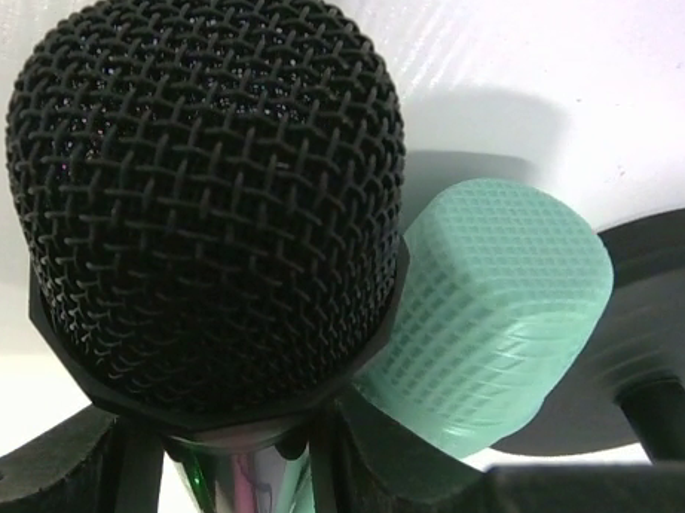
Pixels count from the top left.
[request] Where would the black mic at (x=207, y=127) land, top or bottom, once the image is given a quarter-turn clockwise?
[reply] Top
[request] If a cursor that belongs on the teal microphone at (x=507, y=289) sat on the black mic at (x=207, y=127) instead, which way would it be off, left or right?
[reply] Left
[request] If the teal microphone at (x=507, y=289) and the black mic at (x=207, y=127) were towed in a line straight toward the camera, would the black mic at (x=207, y=127) be in front?
[reply] Yes
[request] When handing tools across in bottom-to-top image order, which of the teal microphone at (x=507, y=289) or the black mic at (x=207, y=127) passes over last?
[reply] The black mic
